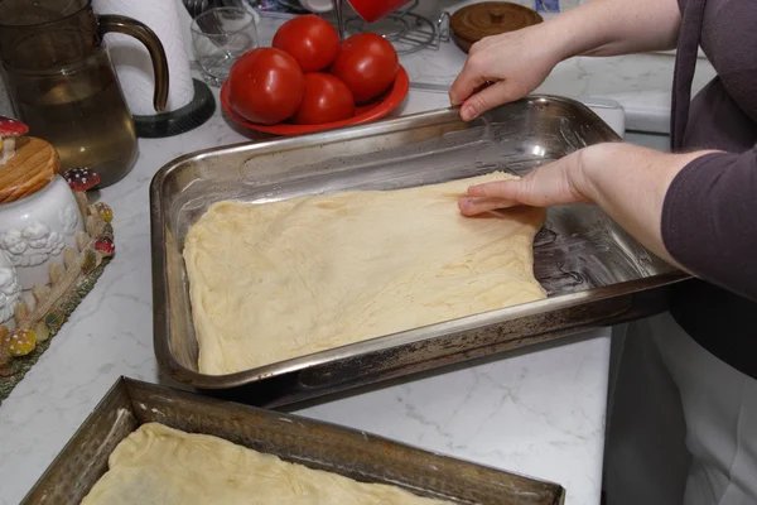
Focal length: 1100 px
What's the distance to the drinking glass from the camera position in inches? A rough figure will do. 49
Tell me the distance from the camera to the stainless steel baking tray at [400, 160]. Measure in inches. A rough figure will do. 42
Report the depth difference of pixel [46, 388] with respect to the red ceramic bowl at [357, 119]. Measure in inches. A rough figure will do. -8
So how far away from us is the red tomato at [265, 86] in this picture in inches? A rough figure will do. 42
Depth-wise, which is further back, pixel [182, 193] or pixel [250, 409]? pixel [182, 193]
